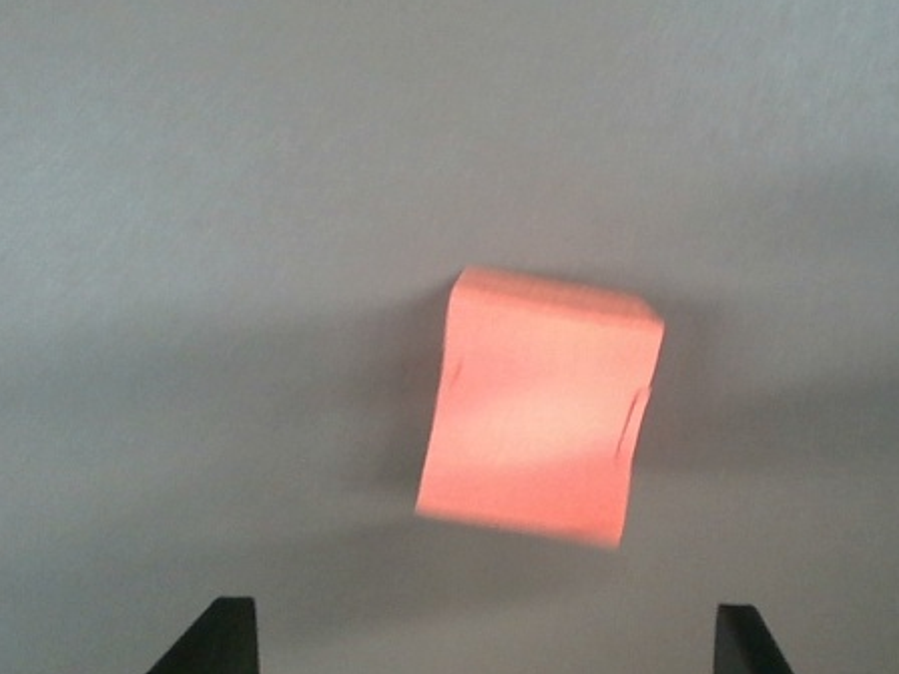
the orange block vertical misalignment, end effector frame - up 5.7 centimetres
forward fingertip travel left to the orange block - 4.3 centimetres
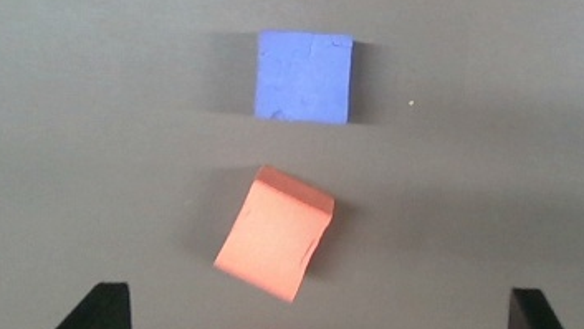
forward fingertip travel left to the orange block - 26.4 centimetres
